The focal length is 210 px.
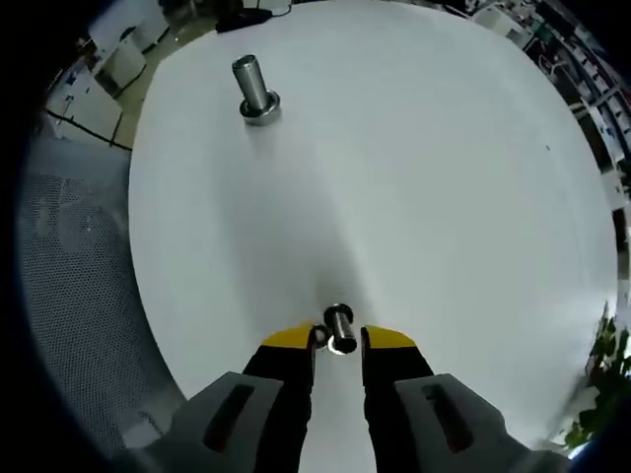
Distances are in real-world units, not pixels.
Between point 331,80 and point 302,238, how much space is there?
0.166m

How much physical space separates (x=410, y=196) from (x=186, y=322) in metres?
0.212

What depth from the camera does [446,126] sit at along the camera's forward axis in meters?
0.166

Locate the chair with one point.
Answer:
(69,257)

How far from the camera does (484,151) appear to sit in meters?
0.163

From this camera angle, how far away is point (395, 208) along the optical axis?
15.1cm

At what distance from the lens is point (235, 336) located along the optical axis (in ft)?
0.441

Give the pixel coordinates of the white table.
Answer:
(424, 177)

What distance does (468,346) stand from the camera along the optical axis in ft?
0.443

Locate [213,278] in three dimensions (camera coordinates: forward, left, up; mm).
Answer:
(140, 90, -33)

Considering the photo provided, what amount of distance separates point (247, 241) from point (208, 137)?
115mm

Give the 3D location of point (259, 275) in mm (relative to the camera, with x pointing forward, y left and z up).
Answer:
(142, 51, -29)

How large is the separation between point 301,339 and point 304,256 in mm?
68

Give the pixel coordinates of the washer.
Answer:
(339, 331)

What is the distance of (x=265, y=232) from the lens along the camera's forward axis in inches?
5.77

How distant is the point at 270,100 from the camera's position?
145 millimetres

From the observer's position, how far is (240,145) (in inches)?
6.20

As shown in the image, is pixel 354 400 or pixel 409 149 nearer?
pixel 354 400

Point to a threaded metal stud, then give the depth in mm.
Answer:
(254,90), 124 mm

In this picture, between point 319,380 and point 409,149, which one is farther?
point 409,149
